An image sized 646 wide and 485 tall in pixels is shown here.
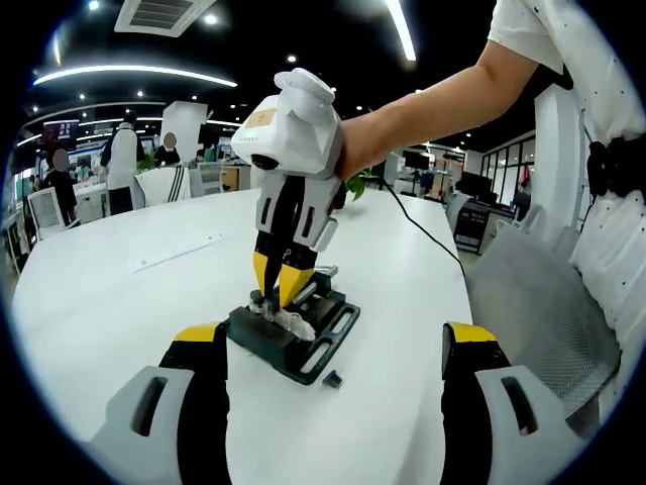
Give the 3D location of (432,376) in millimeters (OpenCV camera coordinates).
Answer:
(118, 166, 189)

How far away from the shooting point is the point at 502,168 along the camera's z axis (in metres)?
4.213

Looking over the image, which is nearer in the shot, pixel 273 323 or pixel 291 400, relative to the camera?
pixel 291 400

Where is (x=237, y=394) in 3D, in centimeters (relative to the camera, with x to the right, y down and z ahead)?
(-9.2, 15.6, 15.0)

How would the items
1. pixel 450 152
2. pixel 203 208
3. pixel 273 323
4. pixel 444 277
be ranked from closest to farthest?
pixel 273 323 → pixel 444 277 → pixel 203 208 → pixel 450 152

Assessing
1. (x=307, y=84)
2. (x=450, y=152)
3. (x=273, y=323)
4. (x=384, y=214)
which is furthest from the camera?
(x=450, y=152)

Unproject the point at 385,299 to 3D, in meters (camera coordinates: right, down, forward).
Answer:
(0.091, 0.110, 0.344)

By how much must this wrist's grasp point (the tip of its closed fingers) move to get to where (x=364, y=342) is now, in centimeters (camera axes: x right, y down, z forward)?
(3.9, 7.8, 13.2)

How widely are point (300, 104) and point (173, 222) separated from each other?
0.689m

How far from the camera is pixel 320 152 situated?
150 millimetres

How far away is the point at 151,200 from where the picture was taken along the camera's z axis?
755 mm

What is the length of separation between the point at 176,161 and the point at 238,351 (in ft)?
14.035

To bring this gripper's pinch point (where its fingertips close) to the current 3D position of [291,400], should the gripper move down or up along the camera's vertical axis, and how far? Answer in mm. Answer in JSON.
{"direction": "down", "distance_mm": 101}

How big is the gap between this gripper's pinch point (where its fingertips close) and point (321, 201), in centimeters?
10.8

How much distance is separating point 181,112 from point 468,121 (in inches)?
230.80

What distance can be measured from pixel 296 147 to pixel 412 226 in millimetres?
786

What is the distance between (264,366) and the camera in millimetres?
193

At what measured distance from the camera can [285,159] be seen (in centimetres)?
14.1

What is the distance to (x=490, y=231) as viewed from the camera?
7.734 feet

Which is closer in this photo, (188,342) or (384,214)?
(188,342)

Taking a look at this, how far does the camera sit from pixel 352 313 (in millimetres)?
291

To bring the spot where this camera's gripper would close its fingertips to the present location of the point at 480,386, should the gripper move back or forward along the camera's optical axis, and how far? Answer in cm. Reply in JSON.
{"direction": "back", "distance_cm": 7.1}

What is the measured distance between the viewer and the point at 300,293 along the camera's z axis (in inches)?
10.82

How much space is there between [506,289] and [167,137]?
4.417 meters

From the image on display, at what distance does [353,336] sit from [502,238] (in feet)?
1.240

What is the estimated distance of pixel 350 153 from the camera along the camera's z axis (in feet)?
0.591

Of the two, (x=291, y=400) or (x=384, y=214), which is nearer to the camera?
(x=291, y=400)
